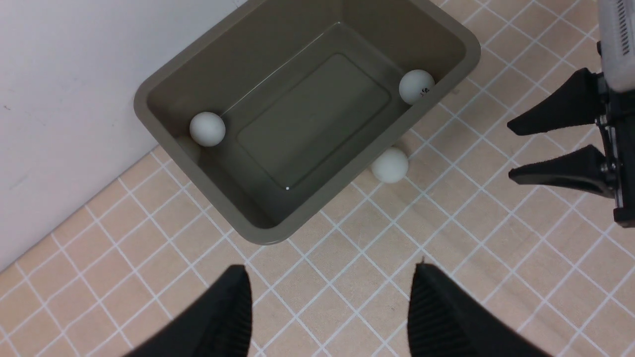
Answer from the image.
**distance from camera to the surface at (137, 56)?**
It's 44.0 centimeters away.

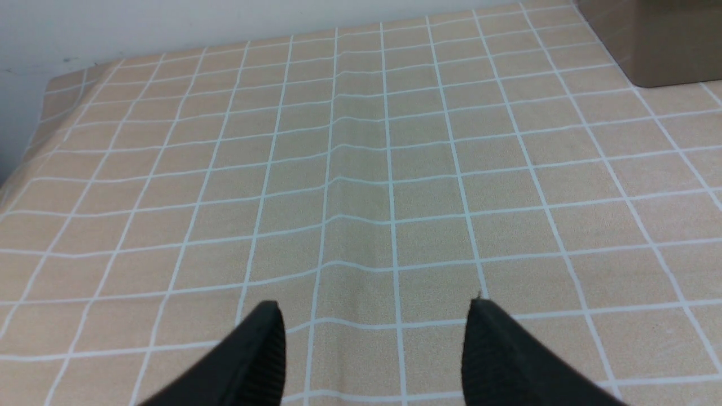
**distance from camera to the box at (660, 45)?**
It's 35.4 centimeters away.

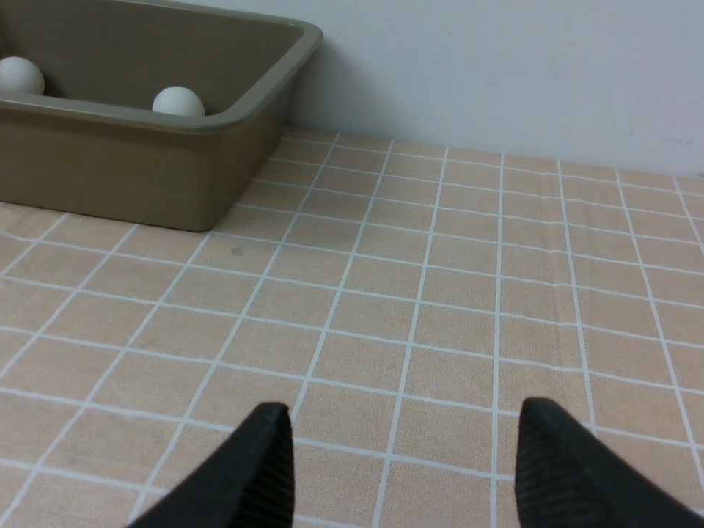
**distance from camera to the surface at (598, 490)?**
It's 8.3 centimeters away.

